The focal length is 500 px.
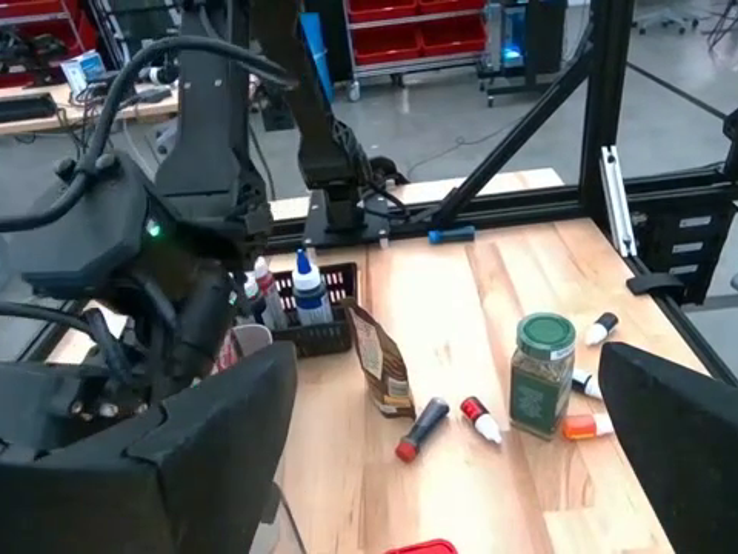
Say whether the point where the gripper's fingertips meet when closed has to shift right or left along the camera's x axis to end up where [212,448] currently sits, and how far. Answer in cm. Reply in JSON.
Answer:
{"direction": "left", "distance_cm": 4.1}

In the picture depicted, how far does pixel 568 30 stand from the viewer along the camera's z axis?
3824 mm

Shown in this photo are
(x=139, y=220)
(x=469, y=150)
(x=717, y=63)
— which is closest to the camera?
(x=139, y=220)

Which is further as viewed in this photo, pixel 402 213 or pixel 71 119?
pixel 71 119

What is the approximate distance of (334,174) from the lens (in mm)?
665

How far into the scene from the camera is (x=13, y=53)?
7.547ft

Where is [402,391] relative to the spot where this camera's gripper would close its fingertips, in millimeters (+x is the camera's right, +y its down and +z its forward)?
(11, 81, 332)

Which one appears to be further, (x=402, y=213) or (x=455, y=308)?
(x=402, y=213)

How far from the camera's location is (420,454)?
434 millimetres

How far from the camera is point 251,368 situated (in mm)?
93

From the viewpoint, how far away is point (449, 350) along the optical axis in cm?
53.4

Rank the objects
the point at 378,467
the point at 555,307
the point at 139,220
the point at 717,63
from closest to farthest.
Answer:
the point at 139,220
the point at 378,467
the point at 555,307
the point at 717,63

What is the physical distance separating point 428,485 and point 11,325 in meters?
2.391

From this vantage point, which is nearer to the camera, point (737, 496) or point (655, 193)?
point (737, 496)

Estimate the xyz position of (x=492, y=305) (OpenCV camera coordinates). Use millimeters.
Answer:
(148, 34, 584)

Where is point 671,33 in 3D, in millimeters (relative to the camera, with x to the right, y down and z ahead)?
(3135, -2533, 4921)

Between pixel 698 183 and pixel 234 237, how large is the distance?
71.6 cm

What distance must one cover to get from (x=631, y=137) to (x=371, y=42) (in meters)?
2.395

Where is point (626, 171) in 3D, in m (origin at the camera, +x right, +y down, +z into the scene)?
(1.408, -0.576, 2.617)

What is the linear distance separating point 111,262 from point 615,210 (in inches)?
23.97

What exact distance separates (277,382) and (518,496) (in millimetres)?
358

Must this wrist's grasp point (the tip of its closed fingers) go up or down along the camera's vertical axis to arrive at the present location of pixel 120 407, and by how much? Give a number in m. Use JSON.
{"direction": "down", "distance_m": 0.043}

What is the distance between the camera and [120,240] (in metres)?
0.244

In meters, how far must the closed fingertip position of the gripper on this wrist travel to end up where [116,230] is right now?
0.200

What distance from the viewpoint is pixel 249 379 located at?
88 millimetres

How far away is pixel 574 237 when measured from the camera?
0.679m

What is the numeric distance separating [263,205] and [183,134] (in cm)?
7.5
